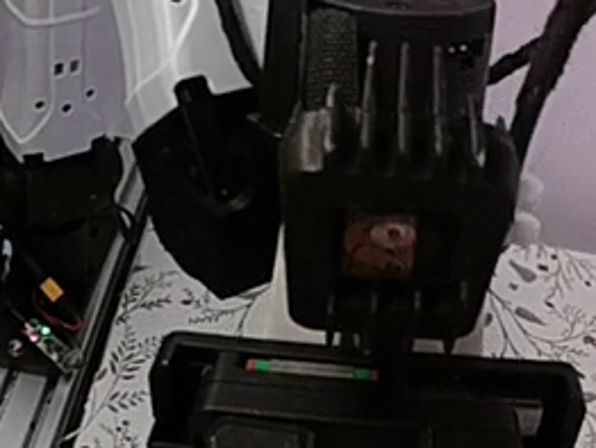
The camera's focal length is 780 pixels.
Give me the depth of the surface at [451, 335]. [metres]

0.143 m

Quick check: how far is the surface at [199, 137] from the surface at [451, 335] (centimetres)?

16.0 cm

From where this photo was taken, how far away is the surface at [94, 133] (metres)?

0.486 m

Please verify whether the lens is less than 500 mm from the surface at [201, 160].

Yes

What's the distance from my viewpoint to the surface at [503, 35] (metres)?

0.690 m

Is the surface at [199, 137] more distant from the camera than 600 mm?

No

